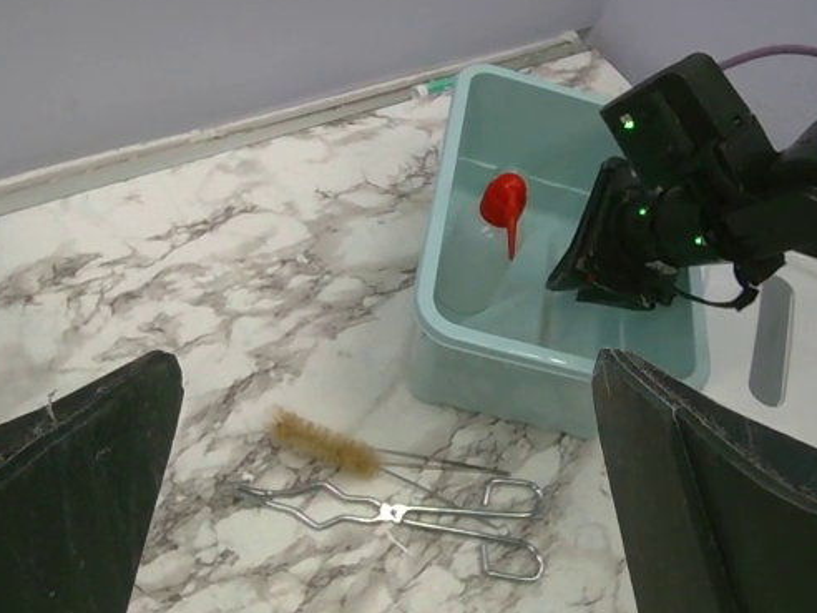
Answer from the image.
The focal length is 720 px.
Should a gripper that must stay clear of the tan-bristled brush @ column 293, row 432 avoid moving right from the red cap @ column 503, row 200, as seen by the camera?
[A] yes
[B] no
Answer: B
If your gaze crosses the photo side to side and lands on the tan-bristled brush @ column 293, row 432 earlier than the red cap @ column 503, row 200, which edge is it heading toward, right or left?
[A] right
[B] left
Answer: A
